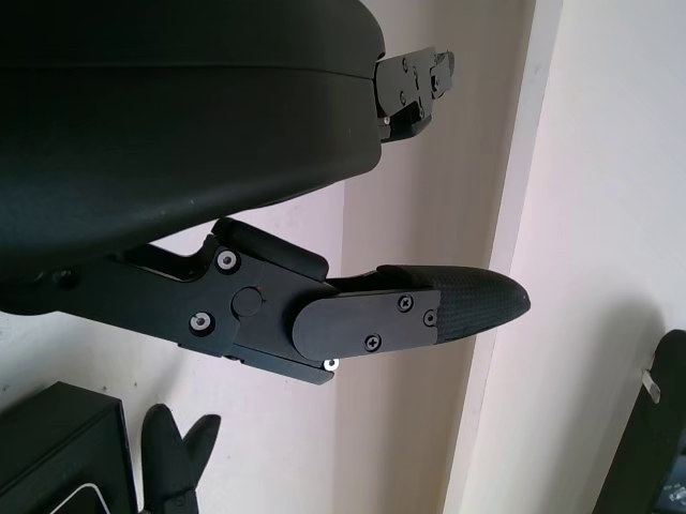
[request] Please compute the straight-line distance between the point at [582, 339] and the point at [445, 179]. Report lengths in cm.
[reply] 19.9
[request] As seen in the photo, which lies farther from the camera: the point at [388, 481] or the point at [430, 222]?
[reply] point at [388, 481]
[request] how far is the point at [388, 481] from the point at [539, 222] in real life
Report lengths in cm.
[reply] 36.3
[request] how far apart the point at [430, 222] and the point at [442, 439]
Report lengths in cm.
[reply] 24.1
